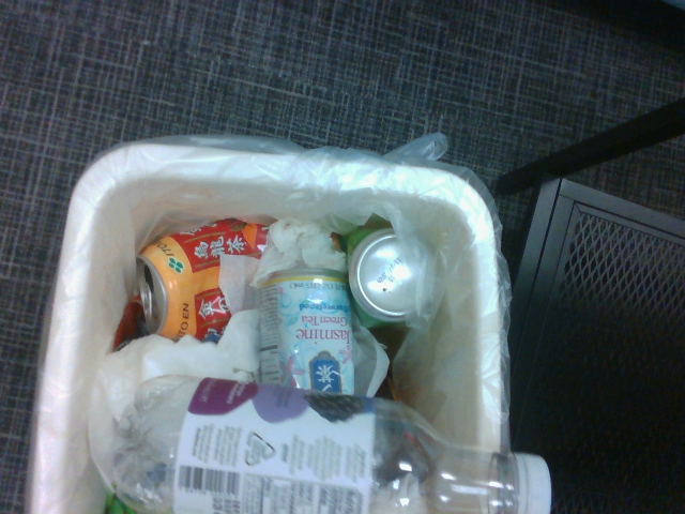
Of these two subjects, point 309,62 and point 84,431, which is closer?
point 84,431

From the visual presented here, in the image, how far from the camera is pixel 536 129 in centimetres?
81.3

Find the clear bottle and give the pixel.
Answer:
[321,449]

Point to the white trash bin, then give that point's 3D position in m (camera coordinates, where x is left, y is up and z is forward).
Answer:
(80, 214), at (0.132, 0.019, 0.330)

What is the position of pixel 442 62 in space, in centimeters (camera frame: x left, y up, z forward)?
(-12.2, 23.3, 80.3)

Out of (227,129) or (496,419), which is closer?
(496,419)

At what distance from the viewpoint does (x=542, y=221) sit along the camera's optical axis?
0.660 meters

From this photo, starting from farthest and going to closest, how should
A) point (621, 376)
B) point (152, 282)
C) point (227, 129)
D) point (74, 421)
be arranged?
point (227, 129)
point (621, 376)
point (152, 282)
point (74, 421)

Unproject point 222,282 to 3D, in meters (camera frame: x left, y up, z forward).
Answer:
(0.083, -0.021, 0.445)

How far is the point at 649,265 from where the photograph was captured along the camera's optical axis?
67.4 centimetres

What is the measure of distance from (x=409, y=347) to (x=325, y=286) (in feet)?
0.216

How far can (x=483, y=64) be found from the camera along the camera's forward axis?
809 millimetres

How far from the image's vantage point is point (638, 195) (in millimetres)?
829

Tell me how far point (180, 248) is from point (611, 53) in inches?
25.80

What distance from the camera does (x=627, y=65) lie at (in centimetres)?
83.8

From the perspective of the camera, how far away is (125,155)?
1.083 ft

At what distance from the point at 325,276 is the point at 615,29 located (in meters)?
0.628

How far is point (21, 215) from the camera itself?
0.748 metres

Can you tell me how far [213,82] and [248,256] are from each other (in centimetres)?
38.4
